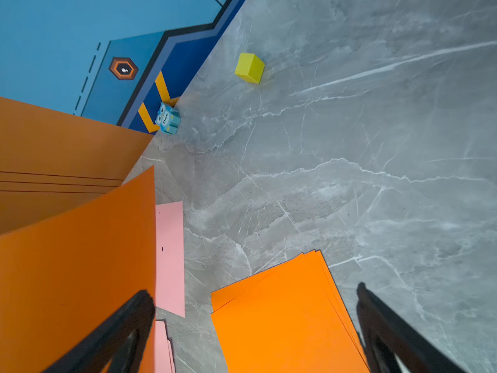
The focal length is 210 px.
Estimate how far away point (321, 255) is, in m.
0.252
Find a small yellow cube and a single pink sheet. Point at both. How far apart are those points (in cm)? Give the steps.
Small yellow cube: at (250, 67), depth ≈ 30.5 cm
Single pink sheet: at (170, 251), depth ≈ 44.8 cm
Gap across the image ≈ 34.2 cm
Depth gap = 44.8 - 30.5 = 14.3 cm
Straight-line distance = √(gap across the image² + depth gap²) = √(34.2² + 14.3²) = 37.1 cm
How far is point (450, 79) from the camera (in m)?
0.193
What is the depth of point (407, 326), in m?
0.070
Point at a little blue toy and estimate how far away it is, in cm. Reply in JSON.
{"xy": [167, 118], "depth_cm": 45.5}
